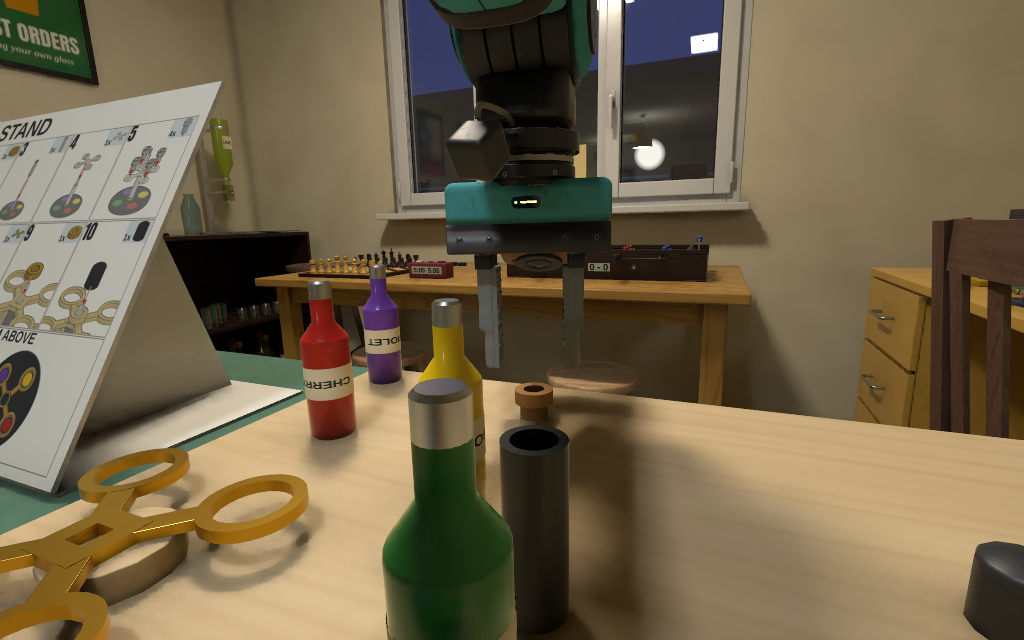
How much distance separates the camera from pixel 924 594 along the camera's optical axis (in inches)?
7.49

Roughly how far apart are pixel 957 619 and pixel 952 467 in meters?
0.143

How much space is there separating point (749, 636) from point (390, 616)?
135mm

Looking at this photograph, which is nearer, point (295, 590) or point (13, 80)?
point (295, 590)

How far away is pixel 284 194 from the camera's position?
280.4 cm

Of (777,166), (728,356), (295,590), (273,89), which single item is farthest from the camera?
(273,89)

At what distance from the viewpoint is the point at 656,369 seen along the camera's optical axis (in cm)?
217.8

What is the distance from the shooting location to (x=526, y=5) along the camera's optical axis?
240 mm

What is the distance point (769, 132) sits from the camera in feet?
6.037

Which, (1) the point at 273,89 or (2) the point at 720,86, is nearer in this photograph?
(2) the point at 720,86

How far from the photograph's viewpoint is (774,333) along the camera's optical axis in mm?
1967

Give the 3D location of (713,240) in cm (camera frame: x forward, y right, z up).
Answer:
(198.6, 82.3, 32.5)

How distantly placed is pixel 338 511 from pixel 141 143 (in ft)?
1.102

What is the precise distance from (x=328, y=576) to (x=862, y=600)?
215mm

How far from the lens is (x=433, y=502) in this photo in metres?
0.110

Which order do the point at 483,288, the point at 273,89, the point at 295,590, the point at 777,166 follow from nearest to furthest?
the point at 295,590 → the point at 483,288 → the point at 777,166 → the point at 273,89

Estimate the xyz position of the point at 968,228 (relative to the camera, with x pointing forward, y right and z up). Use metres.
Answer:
(0.681, 0.639, 0.128)

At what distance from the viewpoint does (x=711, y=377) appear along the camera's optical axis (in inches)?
52.07

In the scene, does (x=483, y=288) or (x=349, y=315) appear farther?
(x=349, y=315)

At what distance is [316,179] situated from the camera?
8.845 feet

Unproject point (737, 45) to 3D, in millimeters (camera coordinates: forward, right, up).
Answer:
(1828, 848, 1032)

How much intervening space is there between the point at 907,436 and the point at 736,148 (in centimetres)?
186.5

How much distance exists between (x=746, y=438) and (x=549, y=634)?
0.211 m
